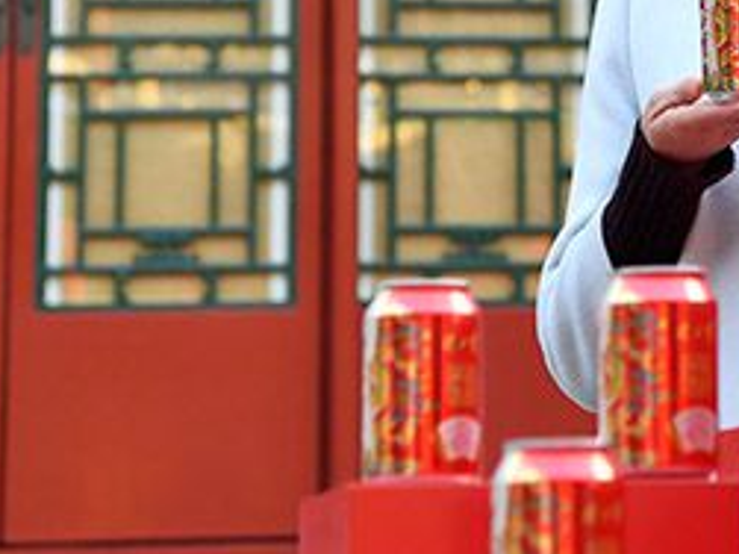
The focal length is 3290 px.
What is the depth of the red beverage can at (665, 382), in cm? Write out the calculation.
Opposite edges: (655, 269), (659, 473)
True size: about 15.3 cm
Apparent size = sqrt((659 - 655)^2 + (473 - 269)^2) = 204 px
Depth = focal length * true size / apparent size = 3290 * 15.3 / 204 = 246.8 cm
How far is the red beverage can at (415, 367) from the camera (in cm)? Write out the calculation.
Opposite edges: (422, 280), (422, 477)
True size: about 15.6 cm
Apparent size = 477 - 280 = 197 px
Depth = focal length * true size / apparent size = 3290 * 15.6 / 197 = 260.5 cm
